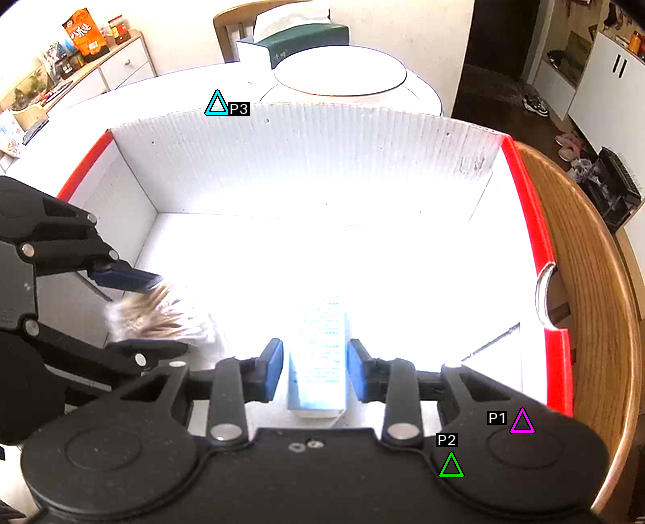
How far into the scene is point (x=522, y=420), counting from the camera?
51 millimetres from the camera.

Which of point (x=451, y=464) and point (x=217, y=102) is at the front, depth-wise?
It looks like point (x=451, y=464) is nearer.

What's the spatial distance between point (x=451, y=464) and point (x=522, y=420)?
Roughly 24 millimetres in a straight line.

